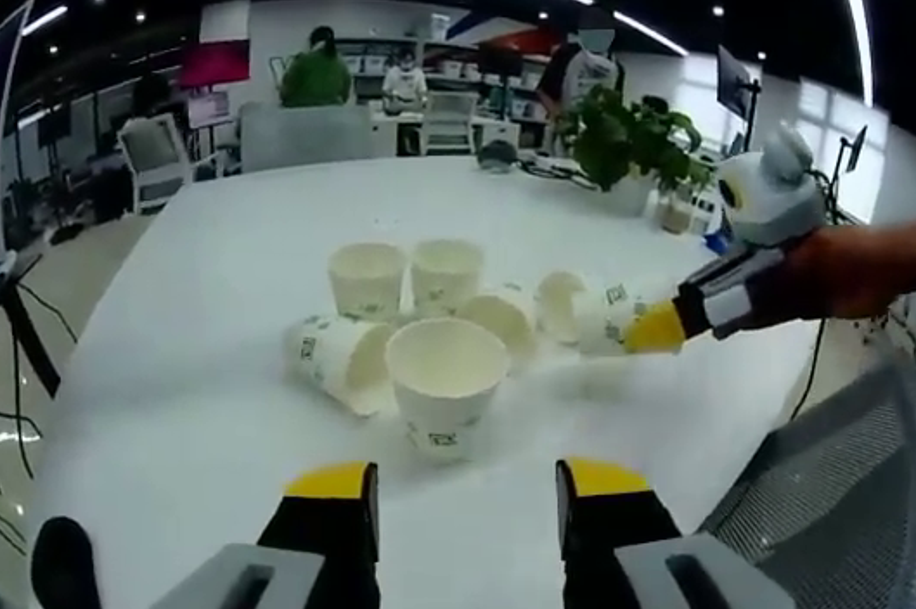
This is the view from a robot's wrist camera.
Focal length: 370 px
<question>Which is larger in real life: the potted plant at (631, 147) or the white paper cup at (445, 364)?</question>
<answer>the potted plant</answer>
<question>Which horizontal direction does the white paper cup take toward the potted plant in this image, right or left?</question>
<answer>right</answer>
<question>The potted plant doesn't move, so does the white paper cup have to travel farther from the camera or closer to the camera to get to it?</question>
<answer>farther</answer>
